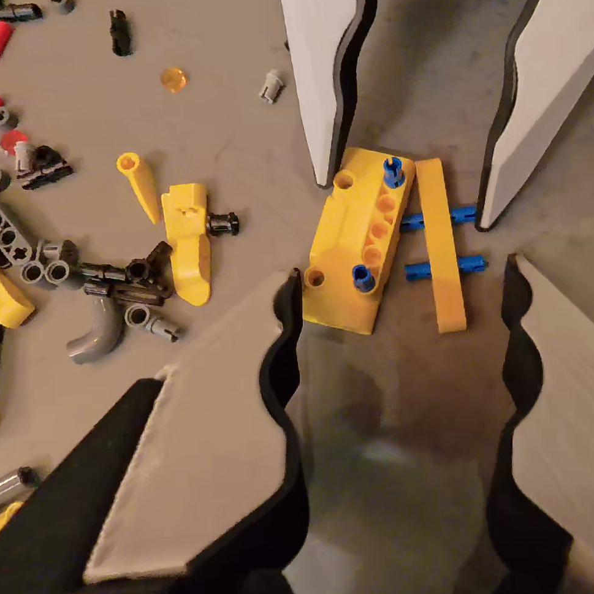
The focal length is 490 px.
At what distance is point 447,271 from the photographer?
0.462ft

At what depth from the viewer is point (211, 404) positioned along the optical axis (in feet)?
0.298

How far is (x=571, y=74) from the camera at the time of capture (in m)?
0.110

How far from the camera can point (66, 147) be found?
19.4 centimetres

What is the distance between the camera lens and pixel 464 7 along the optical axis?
170 millimetres

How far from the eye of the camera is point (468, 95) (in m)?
0.161
